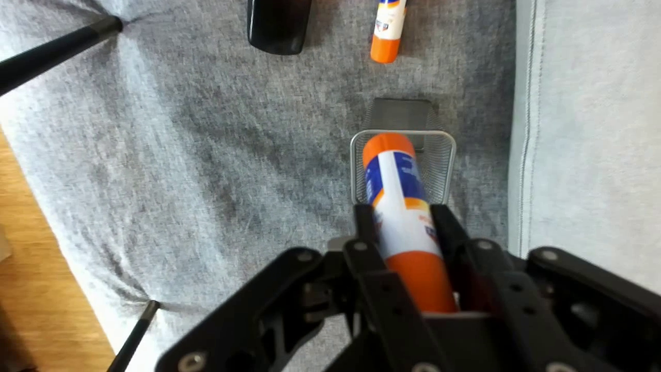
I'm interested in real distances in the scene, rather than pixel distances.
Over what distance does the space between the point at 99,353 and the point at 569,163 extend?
5.466 ft

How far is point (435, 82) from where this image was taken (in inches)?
16.39

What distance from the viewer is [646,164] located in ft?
0.807

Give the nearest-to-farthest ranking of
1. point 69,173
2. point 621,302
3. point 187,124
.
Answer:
1. point 621,302
2. point 187,124
3. point 69,173

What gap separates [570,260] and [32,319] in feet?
5.791

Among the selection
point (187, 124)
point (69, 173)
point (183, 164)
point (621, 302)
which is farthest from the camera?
point (69, 173)

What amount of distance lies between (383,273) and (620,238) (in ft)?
0.847

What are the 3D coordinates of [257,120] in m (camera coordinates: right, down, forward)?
(-0.093, -0.084, 0.469)

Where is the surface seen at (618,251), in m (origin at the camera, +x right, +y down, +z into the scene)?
(0.210, 0.047, 0.278)

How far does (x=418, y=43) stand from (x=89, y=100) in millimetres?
417

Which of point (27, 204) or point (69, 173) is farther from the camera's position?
point (27, 204)

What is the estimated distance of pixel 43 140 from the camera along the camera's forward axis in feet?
1.723

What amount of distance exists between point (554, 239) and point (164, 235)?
1.660 ft

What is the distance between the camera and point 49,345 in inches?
56.03

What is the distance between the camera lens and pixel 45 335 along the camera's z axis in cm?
140.2

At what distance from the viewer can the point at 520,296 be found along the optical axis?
9.4 cm

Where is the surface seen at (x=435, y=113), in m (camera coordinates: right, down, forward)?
(0.118, -0.086, 0.437)

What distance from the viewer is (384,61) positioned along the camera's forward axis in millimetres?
395

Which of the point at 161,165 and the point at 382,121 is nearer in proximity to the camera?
the point at 382,121

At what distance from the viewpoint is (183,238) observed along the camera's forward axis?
567 millimetres

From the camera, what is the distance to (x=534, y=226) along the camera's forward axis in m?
0.329

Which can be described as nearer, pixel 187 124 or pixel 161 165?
pixel 187 124

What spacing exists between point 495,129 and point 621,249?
0.194 metres
